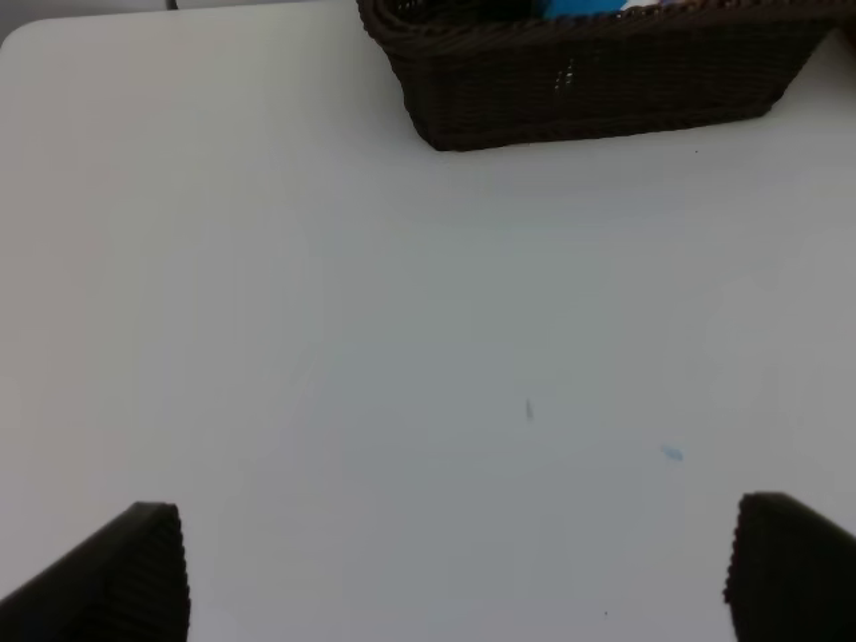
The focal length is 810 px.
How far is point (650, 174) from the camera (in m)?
0.529
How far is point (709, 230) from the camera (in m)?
0.500
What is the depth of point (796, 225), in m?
0.502
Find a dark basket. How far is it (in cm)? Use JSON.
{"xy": [603, 80], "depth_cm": 50.1}
